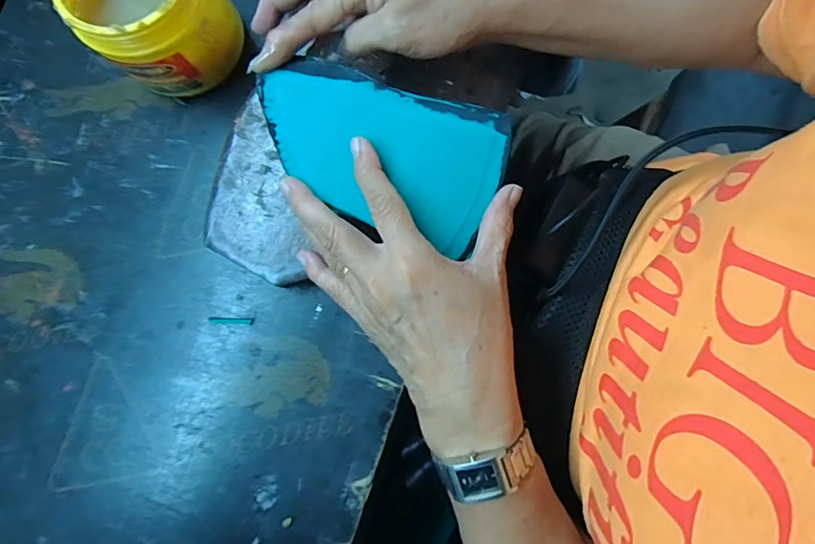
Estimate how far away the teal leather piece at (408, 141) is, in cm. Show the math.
Edges: (258, 95), (503, 172)
Physical size: about 15.8 cm
Apparent size = sqrt((503 - 258)^2 + (172 - 95)^2) = 257 px
Focal length: about 470 px
Distance from the camera = focal length * physical size / apparent size = 470 * 15.8 / 257 = 28.9 cm
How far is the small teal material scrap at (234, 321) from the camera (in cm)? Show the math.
Edges: (208, 320), (254, 321)
Physical size: about 3.3 cm
Apparent size = sqrt((254 - 208)^2 + (321 - 320)^2) = 46 px
Distance from the camera = focal length * physical size / apparent size = 470 * 3.3 / 46 = 33.7 cm
